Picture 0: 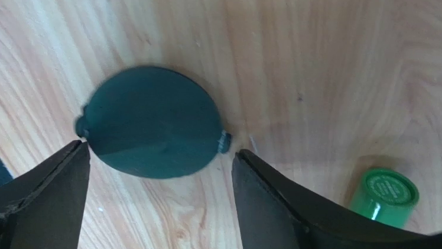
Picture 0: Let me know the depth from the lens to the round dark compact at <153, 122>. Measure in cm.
14.1cm
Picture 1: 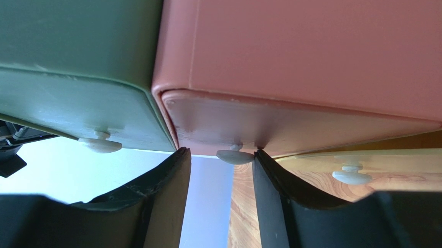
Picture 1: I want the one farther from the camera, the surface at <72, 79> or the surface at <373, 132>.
the surface at <373, 132>
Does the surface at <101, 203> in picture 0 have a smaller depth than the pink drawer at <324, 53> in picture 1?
no
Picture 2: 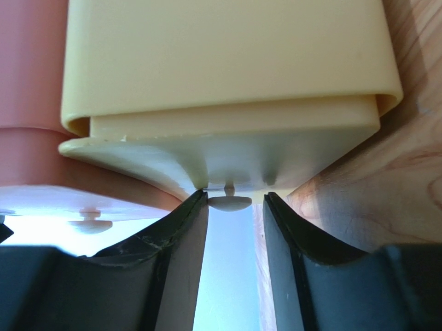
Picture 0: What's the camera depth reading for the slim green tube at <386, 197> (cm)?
15.2cm
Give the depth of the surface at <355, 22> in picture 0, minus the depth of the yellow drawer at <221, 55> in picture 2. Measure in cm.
6.1cm
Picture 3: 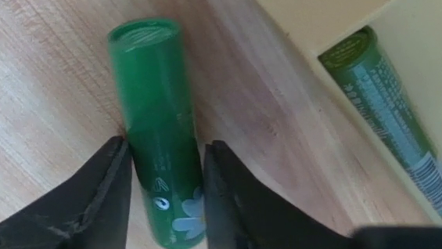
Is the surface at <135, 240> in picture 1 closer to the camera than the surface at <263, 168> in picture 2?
yes
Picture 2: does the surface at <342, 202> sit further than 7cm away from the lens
yes
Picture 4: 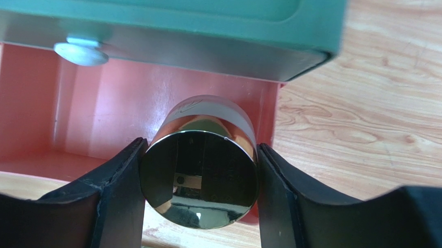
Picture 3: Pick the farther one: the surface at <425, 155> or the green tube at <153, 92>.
the surface at <425, 155>
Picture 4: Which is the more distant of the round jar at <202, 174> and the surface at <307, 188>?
the round jar at <202, 174>
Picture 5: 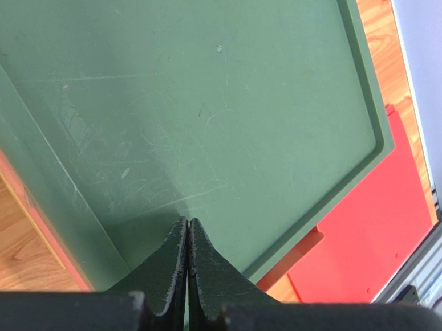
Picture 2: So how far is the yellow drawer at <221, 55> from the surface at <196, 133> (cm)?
1.6cm
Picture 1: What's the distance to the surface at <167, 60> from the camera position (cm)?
5.2cm
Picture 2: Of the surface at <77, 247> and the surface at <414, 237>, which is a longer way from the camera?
the surface at <77, 247>
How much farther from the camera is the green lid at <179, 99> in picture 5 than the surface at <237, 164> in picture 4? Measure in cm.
4.1cm
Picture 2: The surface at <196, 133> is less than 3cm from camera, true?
no
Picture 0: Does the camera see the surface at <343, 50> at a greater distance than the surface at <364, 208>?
no
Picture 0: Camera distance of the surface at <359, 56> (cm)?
12.6cm
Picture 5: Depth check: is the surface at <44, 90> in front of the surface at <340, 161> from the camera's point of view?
yes
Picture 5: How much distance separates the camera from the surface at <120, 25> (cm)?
14.2cm
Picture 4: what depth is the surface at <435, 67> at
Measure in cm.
27.7cm
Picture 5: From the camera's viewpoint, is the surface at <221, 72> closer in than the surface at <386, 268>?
yes
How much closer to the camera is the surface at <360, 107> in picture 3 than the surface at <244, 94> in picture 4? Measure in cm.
8.3cm
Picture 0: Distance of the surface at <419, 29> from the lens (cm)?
12.0cm
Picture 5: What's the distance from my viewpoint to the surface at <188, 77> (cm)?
15.6cm
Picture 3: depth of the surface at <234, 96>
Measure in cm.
15.0cm
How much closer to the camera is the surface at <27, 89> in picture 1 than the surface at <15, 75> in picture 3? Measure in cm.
6.8cm
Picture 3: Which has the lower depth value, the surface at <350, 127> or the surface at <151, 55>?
the surface at <151, 55>
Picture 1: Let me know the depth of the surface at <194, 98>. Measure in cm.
5.5cm
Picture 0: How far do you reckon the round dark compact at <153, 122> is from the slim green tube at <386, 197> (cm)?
9.1cm
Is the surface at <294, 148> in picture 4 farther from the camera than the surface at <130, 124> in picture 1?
yes
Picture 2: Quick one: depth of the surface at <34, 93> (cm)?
6.3cm
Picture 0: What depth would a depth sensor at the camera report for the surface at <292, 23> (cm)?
12.0cm
